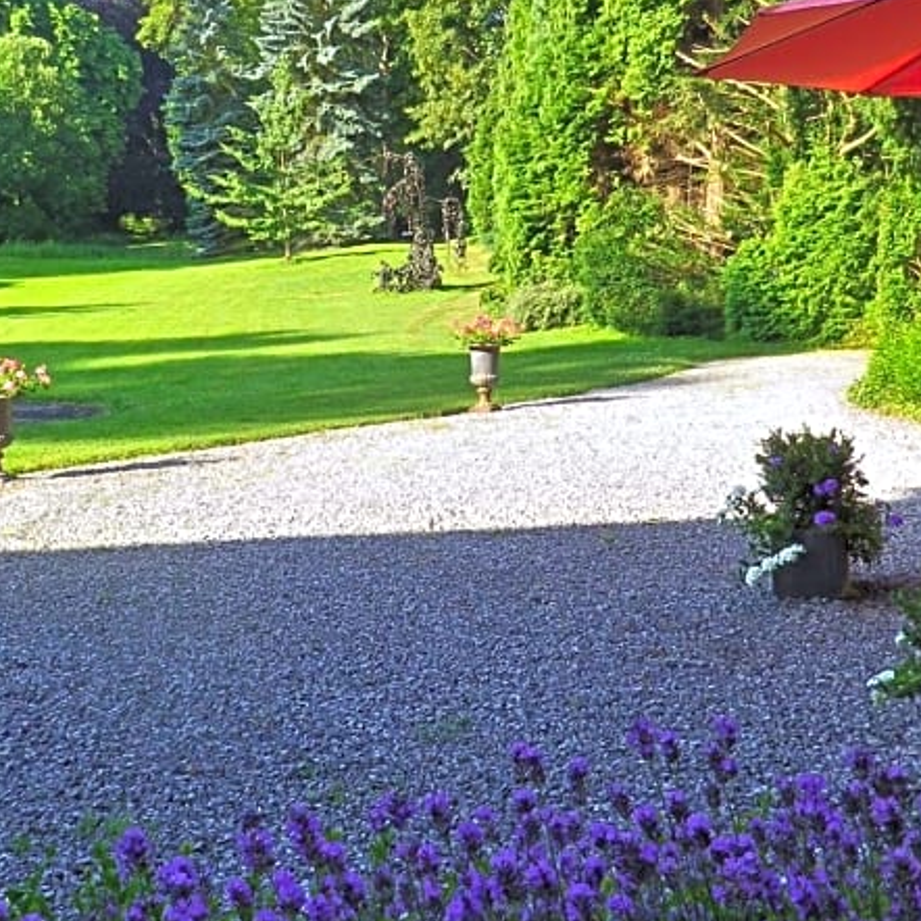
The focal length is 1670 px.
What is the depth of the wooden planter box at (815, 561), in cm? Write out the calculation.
Edge pixels: (772, 575), (850, 575)
True span ≈ 29.4 cm
Span in pixels = 850 − 772 = 78 px
Distance from the camera = focal length × true span / span in pixels = 1670 × 29.4 / 78 = 629.5 cm
